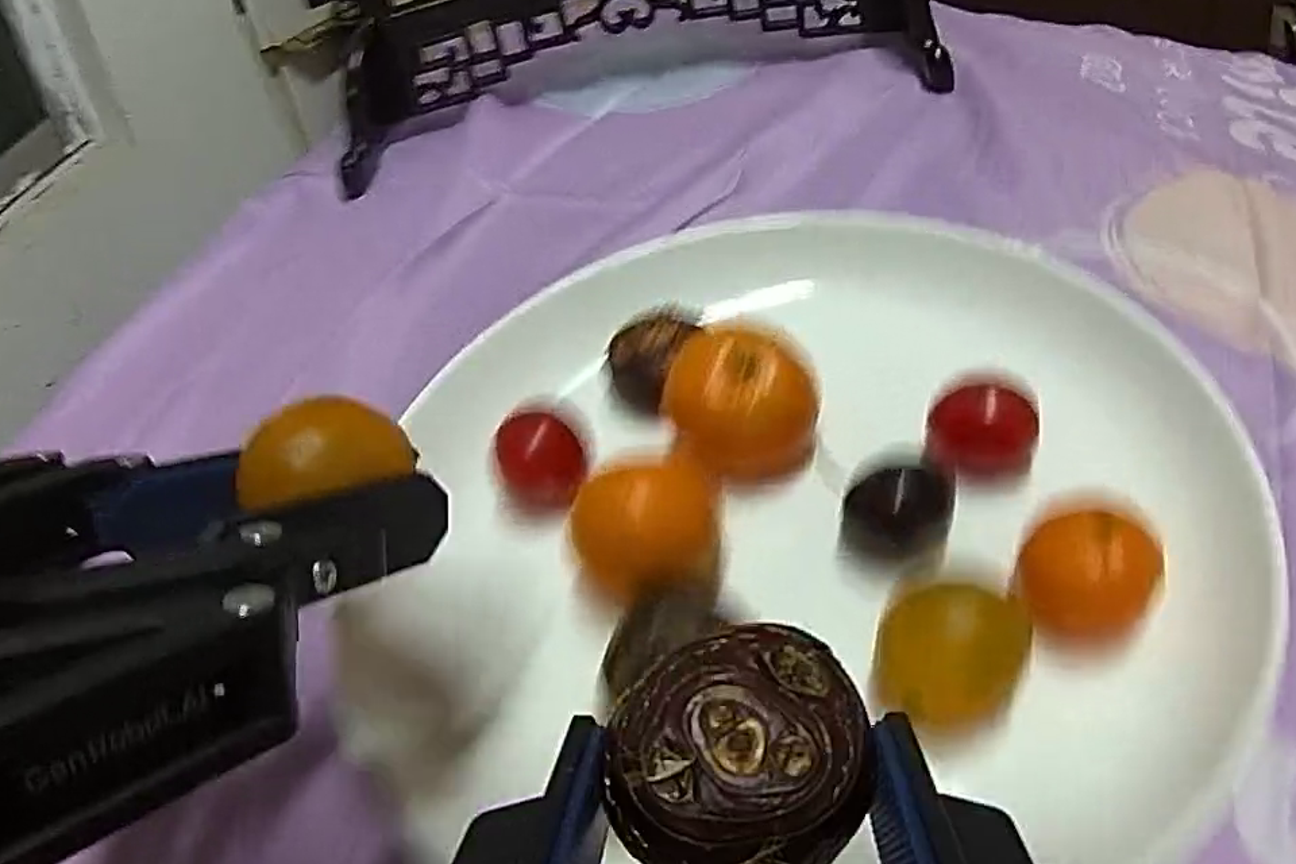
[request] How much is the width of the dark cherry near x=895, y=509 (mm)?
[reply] 29 mm.
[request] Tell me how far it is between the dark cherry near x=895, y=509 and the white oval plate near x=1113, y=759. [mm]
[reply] 83 mm.
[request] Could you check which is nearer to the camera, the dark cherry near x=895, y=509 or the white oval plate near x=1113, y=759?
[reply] The white oval plate.
